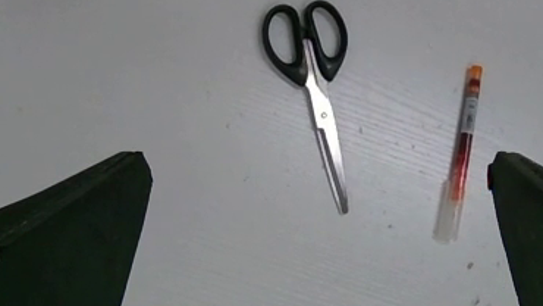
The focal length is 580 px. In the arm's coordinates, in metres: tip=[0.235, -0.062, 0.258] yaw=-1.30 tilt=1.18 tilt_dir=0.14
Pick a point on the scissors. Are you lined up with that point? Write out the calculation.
Scissors: at (313, 69)
Going straight down, the gripper lands at: (216, 224)
Offset right in the picture: about 0.063 m
Offset up in the picture: about 0.111 m
Picture right, in the arm's axes = (cos(yaw), sin(yaw)) = (cos(-1.30), sin(-1.30)) = (0.267, -0.964)
Picture up, in the arm's axes = (-sin(yaw), cos(yaw)) = (0.964, 0.267)
Move = offset right * picture right + offset up * picture up = 0.063 * (0.267, -0.964) + 0.111 * (0.964, 0.267) = (0.124, -0.031) m
Target = tip + move = (0.235, -0.062) + (0.124, -0.031) = (0.359, -0.093) m
Length of the move = sqrt(0.124^2 + (-0.031)^2) = 0.128 m
Lined up (within 0.02 m)? 0.128 >= 0.02, so no
